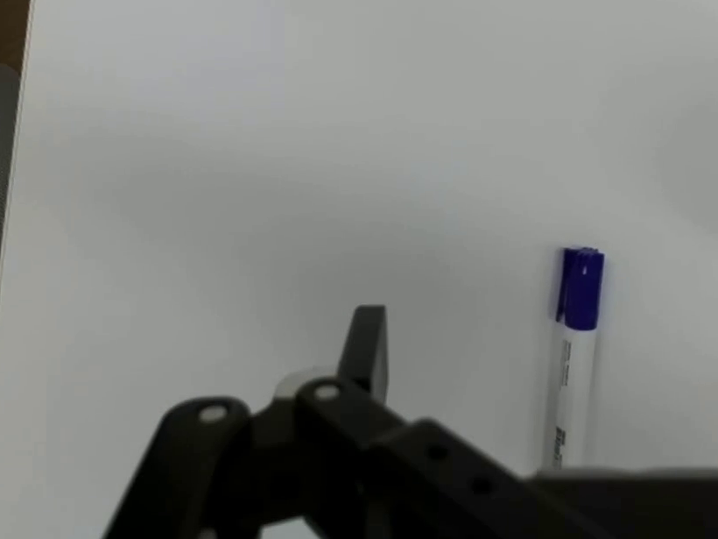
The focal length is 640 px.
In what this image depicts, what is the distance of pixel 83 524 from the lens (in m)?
0.402

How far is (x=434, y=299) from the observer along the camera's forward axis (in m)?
0.317

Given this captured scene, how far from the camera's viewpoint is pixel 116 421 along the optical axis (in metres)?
0.376

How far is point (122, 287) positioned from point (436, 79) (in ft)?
0.634

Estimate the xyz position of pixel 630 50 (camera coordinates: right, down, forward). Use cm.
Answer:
(11.8, -9.6, 26.6)

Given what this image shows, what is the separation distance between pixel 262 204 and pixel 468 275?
0.107 m

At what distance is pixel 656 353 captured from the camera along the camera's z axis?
0.301 m

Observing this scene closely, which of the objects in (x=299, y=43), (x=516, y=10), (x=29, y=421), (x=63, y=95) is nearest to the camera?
(x=516, y=10)

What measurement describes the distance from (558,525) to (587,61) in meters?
0.244

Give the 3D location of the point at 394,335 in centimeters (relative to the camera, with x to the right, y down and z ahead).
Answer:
(1.8, 3.3, 32.7)

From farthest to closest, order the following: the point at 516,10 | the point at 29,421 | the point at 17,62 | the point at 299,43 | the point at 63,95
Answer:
the point at 17,62 → the point at 29,421 → the point at 63,95 → the point at 299,43 → the point at 516,10

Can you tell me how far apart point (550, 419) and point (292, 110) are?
0.652ft

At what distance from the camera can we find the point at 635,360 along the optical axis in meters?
0.303

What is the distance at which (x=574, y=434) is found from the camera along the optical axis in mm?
311

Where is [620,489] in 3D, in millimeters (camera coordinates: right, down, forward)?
(38, 32, 90)

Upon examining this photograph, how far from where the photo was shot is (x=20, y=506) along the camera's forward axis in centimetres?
40.6

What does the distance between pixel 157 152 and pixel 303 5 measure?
100 millimetres

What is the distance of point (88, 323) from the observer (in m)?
0.361

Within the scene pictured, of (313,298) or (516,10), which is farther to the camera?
(313,298)

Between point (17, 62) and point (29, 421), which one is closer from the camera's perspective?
point (29, 421)

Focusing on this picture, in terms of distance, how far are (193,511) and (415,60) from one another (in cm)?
23.8

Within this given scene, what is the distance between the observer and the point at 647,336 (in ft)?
0.981

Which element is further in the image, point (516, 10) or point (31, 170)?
point (31, 170)
